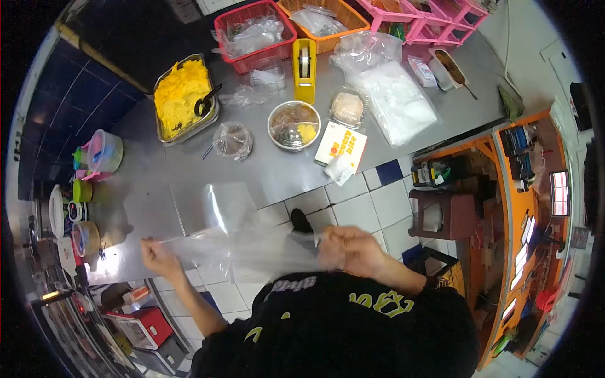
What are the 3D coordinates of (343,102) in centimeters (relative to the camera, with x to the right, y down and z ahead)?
(10.4, -22.4, 46.9)

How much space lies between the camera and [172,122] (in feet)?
1.594

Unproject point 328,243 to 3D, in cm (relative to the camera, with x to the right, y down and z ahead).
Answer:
(3.2, 7.3, 24.9)

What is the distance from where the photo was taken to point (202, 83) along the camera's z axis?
0.438 meters

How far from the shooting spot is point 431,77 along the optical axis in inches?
19.76

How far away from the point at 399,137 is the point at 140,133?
2.889 ft

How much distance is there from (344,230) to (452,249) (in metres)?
1.677

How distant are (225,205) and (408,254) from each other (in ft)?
4.926

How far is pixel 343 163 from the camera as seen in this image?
460 millimetres

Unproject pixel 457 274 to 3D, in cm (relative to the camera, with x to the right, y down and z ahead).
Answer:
(101.9, 57.2, 88.4)

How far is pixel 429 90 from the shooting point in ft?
1.713

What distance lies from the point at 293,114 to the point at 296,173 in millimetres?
159

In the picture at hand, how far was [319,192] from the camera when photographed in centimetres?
134.0

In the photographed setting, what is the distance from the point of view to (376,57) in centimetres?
47.5

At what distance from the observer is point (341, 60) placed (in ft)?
1.625

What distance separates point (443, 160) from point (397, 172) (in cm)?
37.9

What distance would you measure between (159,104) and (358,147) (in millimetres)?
598

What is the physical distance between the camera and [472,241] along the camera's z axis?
1040 millimetres
